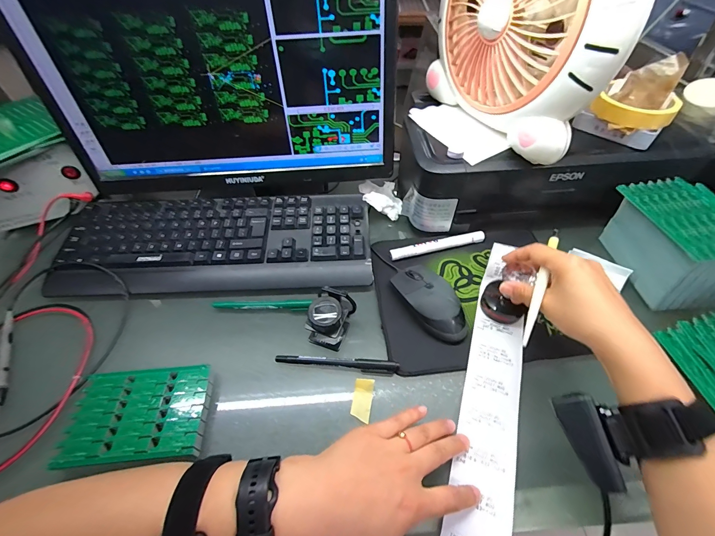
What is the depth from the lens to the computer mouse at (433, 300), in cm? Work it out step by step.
Opposite edges: (407, 267), (461, 341)
Real span across the view ≈ 11.3 cm
Span in pixels = √((461 - 407)² + (341 - 267)²) = 92 px
Focal length ≈ 330 px
Depth = focal length · real span / span in pixels = 330 · 11.3 / 92 = 40.5 cm
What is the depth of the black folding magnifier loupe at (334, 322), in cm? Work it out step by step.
Opposite edges: (341, 290), (318, 345)
Real span across the view ≈ 7.1 cm
Span in pixels = √((341 - 318)² + (345 - 290)²) = 60 px
Depth = focal length · real span / span in pixels = 330 · 7.1 / 60 = 39.0 cm
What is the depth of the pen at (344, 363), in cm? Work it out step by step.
Opposite edges: (275, 358), (399, 368)
Real span across the view ≈ 14.2 cm
Span in pixels = √((399 - 275)² + (368 - 358)²) = 124 px
Depth = focal length · real span / span in pixels = 330 · 14.2 / 124 = 37.8 cm
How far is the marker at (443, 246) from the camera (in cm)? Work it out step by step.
Opposite edges: (390, 255), (485, 235)
Real span across the view ≈ 14.1 cm
Span in pixels = √((485 - 390)² + (255 - 235)²) = 97 px
Depth = focal length · real span / span in pixels = 330 · 14.1 / 97 = 48.0 cm
